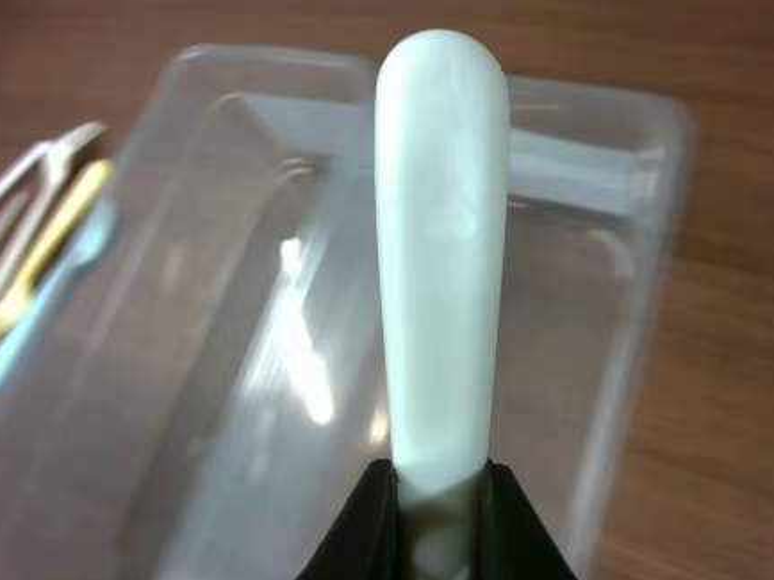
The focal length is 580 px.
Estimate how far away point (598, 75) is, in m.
0.343
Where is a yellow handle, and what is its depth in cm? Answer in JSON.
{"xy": [77, 200], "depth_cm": 43.4}
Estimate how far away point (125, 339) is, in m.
0.381
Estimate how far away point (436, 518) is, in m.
0.090
